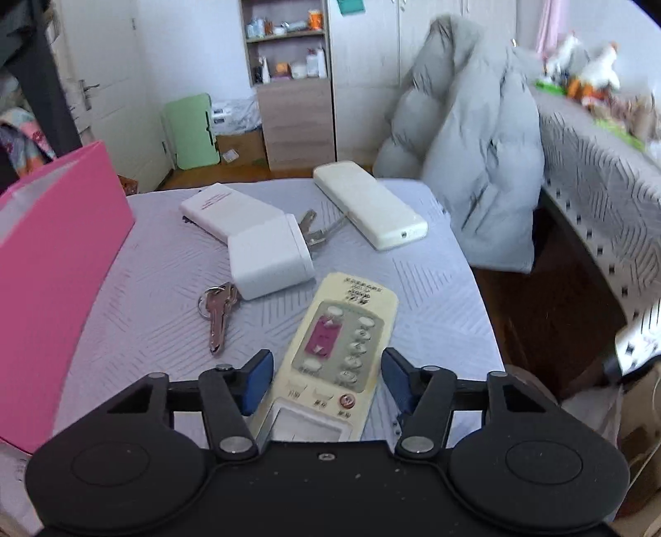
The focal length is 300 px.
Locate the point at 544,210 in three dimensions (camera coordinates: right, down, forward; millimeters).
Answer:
(557, -200, 628)

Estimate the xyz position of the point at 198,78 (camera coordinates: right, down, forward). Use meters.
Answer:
(-0.907, -1.484, 1.670)

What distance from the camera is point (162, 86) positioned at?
1.680 m

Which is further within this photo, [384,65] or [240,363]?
[384,65]

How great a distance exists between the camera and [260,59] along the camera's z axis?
1.497 meters

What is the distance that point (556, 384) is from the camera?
631mm

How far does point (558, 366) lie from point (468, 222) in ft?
1.488

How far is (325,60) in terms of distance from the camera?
1.440 metres

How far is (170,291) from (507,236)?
752 mm

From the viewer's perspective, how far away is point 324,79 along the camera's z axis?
1.477m

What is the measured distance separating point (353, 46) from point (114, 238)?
169.5 centimetres

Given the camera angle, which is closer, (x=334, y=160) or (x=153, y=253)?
(x=153, y=253)

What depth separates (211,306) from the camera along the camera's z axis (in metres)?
0.207

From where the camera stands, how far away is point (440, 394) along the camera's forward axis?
0.078 meters

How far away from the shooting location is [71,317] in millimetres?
188

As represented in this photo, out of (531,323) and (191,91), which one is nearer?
(531,323)

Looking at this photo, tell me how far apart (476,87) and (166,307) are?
0.628m

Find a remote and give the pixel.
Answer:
(339, 351)
